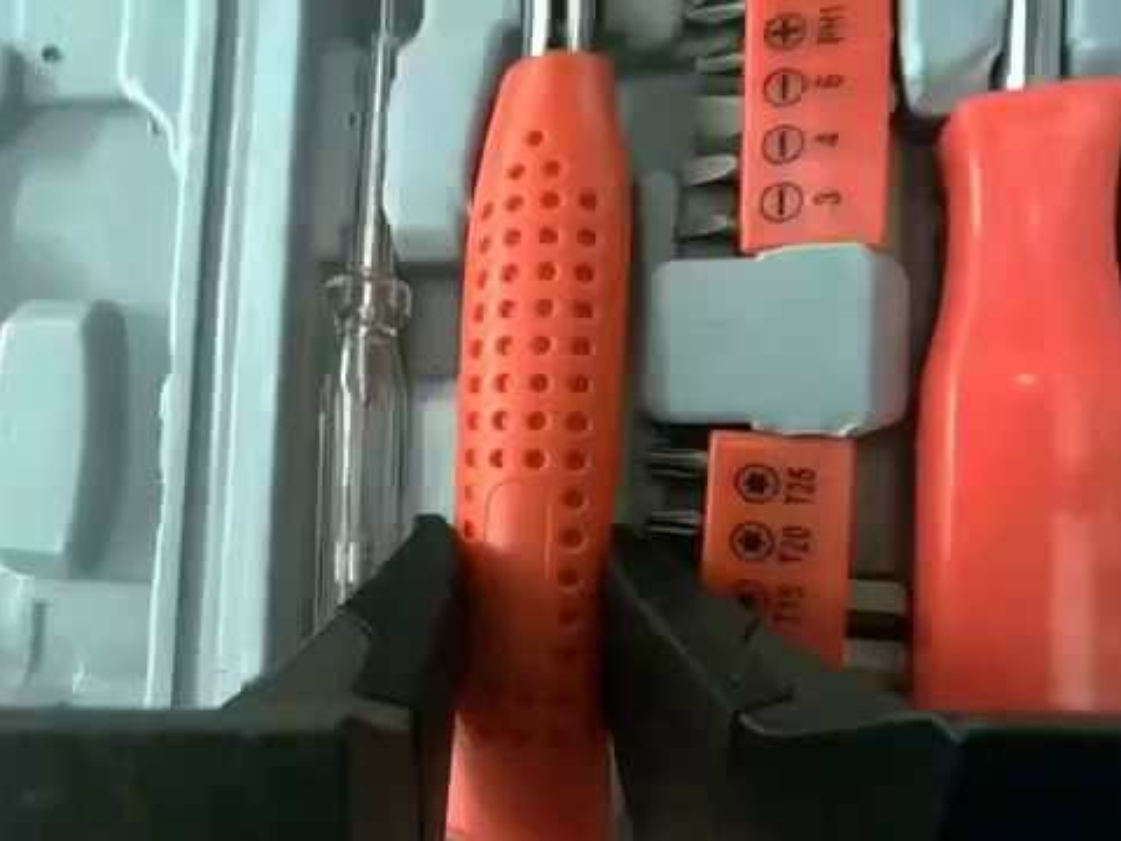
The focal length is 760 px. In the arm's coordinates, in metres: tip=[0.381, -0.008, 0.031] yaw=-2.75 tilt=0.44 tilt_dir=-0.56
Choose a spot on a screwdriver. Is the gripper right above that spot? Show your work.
Screwdriver: at (1031, 374)
Going straight down, the gripper lands at: (522, 560)
Error right in the image ~ 0.057 m
Error up in the image ~ 0.024 m
Image right, in the arm's axes = (cos(yaw), sin(yaw)) = (cos(-2.75), sin(-2.75)) = (-0.924, -0.382)
Image up, in the arm's axes = (-sin(yaw), cos(yaw)) = (0.382, -0.924)
Move = error right * image right + error up * image up = 0.057 * (-0.924, -0.382) + 0.024 * (0.382, -0.924) = (-0.044, -0.044) m
Goal = tip + move = (0.381, -0.008) + (-0.044, -0.044) = (0.337, -0.052) m
Length of the move = sqrt((-0.044)**2 + (-0.044)**2) = 0.062 m
Lined up (within 0.02 m)? 0.062 >= 0.02, so no
